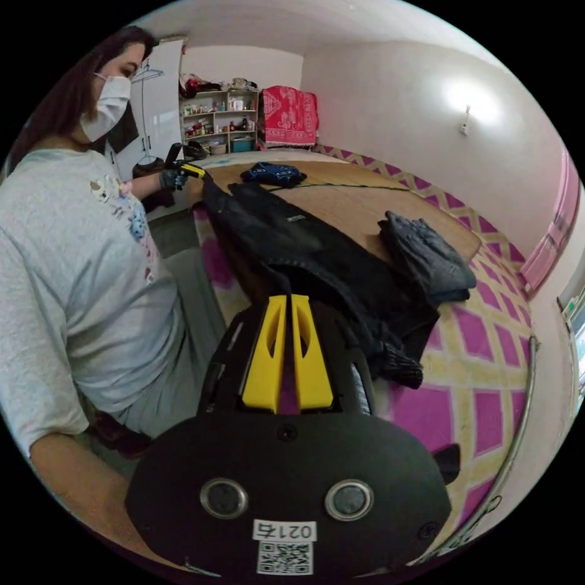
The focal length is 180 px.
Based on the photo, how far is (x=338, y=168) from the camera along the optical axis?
66.01 inches

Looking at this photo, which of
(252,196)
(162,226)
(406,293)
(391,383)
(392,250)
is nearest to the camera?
(391,383)

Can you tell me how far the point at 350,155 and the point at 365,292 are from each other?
2.879 m

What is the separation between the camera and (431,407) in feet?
0.876

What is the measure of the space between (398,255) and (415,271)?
0.102m

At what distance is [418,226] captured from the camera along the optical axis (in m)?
0.611

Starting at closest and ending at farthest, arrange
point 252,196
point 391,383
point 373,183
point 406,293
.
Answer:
point 391,383 < point 406,293 < point 252,196 < point 373,183

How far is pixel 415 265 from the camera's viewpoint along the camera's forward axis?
1.568 ft

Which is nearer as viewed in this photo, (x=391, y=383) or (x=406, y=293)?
(x=391, y=383)

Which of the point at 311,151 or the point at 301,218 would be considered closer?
the point at 301,218

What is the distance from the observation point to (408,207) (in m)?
1.115

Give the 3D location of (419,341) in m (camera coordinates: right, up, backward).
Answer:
(0.299, -0.112, -0.340)

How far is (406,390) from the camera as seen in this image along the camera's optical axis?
0.982 feet

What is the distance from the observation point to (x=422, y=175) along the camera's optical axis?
1.480 metres

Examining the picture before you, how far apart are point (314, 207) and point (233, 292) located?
2.063 ft

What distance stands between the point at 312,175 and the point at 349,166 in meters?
1.058

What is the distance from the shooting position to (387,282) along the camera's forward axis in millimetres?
473

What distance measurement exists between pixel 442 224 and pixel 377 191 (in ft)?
2.007

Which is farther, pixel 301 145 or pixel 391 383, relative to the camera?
pixel 301 145

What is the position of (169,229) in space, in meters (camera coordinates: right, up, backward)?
(-1.793, 0.937, -2.123)

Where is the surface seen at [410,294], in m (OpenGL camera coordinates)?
(0.331, -0.003, -0.431)

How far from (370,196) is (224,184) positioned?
102.5 cm

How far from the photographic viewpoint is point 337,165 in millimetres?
1863
